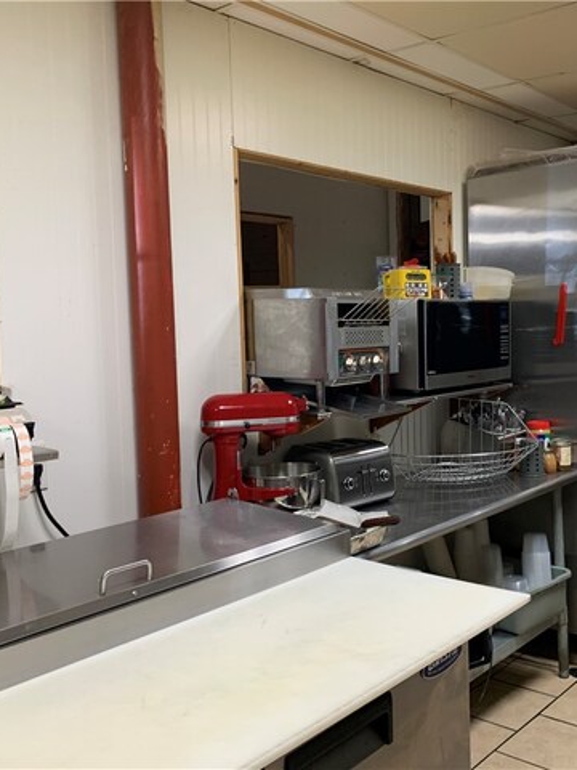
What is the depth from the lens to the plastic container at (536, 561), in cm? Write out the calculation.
Edge pixels: (535, 532), (537, 589)
Actual span across the view ~ 22.7 cm
Span in pixels = sqrt((537 - 535)**2 + (589 - 532)**2) = 57 px
Focal length ~ 790 px
Depth = focal length * actual span / span in pixels = 790 * 22.7 / 57 = 314.6 cm
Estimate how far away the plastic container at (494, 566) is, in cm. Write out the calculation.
Edge pixels: (493, 543), (493, 585)
Actual span across the view ~ 16.7 cm
Span in pixels = 585 - 543 = 42 px
Depth = focal length * actual span / span in pixels = 790 * 16.7 / 42 = 314.1 cm
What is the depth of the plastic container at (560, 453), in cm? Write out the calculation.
Edge pixels: (560, 437), (560, 470)
Actual span across the view ~ 14.3 cm
Span in pixels = 470 - 437 = 33 px
Depth = focal length * actual span / span in pixels = 790 * 14.3 / 33 = 342.3 cm
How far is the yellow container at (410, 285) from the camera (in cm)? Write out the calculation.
Edge pixels: (382, 284), (432, 282)
Actual span across the view ~ 18.1 cm
Span in pixels = sqrt((432 - 382)**2 + (284 - 282)**2) = 50 px
Depth = focal length * actual span / span in pixels = 790 * 18.1 / 50 = 286.0 cm
